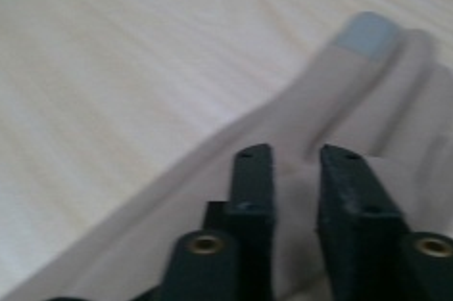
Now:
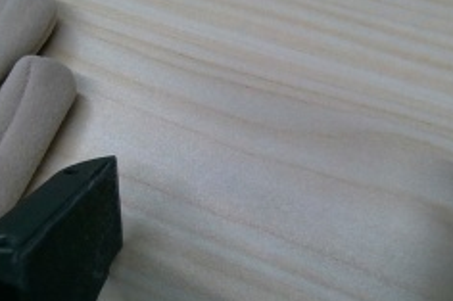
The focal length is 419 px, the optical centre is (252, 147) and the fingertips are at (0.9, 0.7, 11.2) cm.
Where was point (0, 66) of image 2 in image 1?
[433, 136]
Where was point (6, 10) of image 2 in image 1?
[441, 92]
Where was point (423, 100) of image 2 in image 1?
out of view
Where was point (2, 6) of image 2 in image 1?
[437, 88]
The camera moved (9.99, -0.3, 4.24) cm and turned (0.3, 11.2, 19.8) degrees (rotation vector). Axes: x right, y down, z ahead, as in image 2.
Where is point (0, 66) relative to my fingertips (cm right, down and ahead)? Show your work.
In image 1: (433, 136)
Lens distortion: small
With the camera's turn undone = (433, 136) rotated by (-0.3, -11.2, -19.8) degrees = (331, 95)
Parallax in x = 331 - 0 = 331 px
Pixels from centre = 331 - 252 = 79 px
Depth = (focal length × move right - pixels from centre × move ahead) / parallax = (419 × 9.99 - 79 × 4.24) / 331 = (4185.81 - 334.96) / 331 = 3850.85 / 331 = 11.6 cm
Right of the camera = (x - centre x) × depth / focal length = (0 - 252) × 11.6 / 419 = -7.0 cm
Down from the camera = (y - centre y) × depth / focal length = (66 - 147) × 11.6 / 419 = -2.2 cm
Offset = (right, down, depth) - fingertips = (-7.0, -2.2, 11.6) - (0.9, 0.7, 11.2) = (-7.9, -2.9, 0.4) cm
Between the fingers? no
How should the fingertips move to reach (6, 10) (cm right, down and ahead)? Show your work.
In image 1: (441, 92)
Lens distortion: small
With the camera's turn undone = (441, 92) rotated by (-0.3, -11.2, -19.8) degrees = (324, 54)
Parallax in x = 324 - 6 = 318 px
Pixels from centre = 324 - 252 = 72 px
Depth = (focal length × move right - pixels from centre × move ahead) / parallax = (419 × 9.99 - 72 × 4.24) / 318 = (4185.81 - 305.28) / 318 = 3880.53 / 318 = 12.2 cm
Right of the camera = (x - centre x) × depth / focal length = (6 - 252) × 12.2 / 419 = -7.2 cm
Down from the camera = (y - centre y) × depth / focal length = (10 - 147) × 12.2 / 419 = -4.0 cm
Offset = (right, down, depth) - fingertips = (-7.2, -4.0, 12.2) - (0.9, 0.7, 11.2) = (-8.1, -4.7, 1.0) cm
Between the fingers? no
